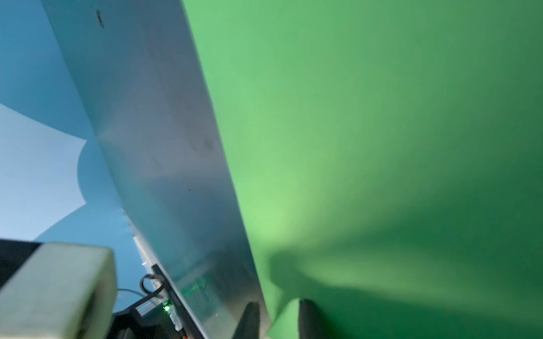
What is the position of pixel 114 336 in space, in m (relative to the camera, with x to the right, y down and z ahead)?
(-0.084, 0.084, 0.141)

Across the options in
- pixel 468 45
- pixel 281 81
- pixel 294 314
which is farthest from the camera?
pixel 294 314

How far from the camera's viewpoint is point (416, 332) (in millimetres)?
60

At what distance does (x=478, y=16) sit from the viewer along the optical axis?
1.30 inches

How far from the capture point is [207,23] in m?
0.073

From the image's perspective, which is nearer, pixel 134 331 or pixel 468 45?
pixel 468 45

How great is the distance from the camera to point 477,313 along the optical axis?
4.7cm

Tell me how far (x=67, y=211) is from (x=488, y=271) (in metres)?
0.690

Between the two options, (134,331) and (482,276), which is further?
(134,331)

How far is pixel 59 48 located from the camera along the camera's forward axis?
1.493ft

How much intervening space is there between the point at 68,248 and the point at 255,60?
7.9cm

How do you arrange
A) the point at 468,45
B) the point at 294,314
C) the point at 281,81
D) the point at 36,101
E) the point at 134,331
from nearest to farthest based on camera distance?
the point at 468,45 < the point at 281,81 < the point at 294,314 < the point at 134,331 < the point at 36,101

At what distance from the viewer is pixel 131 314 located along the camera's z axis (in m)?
0.151

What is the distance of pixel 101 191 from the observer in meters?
0.577

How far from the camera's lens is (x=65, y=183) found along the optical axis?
53.2 centimetres

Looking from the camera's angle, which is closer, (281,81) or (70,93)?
(281,81)

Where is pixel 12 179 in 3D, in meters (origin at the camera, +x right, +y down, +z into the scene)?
(-0.472, 0.018, 0.480)

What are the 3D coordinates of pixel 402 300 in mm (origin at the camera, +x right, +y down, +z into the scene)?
(30, 28, 60)

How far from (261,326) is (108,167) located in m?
0.536

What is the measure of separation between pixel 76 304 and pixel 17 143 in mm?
571

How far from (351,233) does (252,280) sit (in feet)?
0.277

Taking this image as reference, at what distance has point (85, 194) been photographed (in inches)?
22.09

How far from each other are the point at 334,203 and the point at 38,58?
0.593 m
